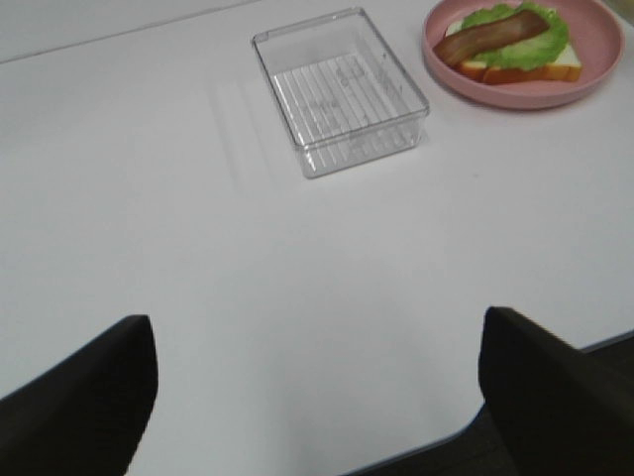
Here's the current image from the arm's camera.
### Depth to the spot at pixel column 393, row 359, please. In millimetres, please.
~366 mm

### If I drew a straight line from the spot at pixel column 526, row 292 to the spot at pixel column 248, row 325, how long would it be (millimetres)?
~223 mm

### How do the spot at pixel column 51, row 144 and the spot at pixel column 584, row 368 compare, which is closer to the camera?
the spot at pixel column 584, row 368

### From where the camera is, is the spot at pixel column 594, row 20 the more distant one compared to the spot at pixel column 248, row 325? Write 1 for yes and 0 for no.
1

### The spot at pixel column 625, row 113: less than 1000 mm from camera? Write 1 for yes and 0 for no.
1

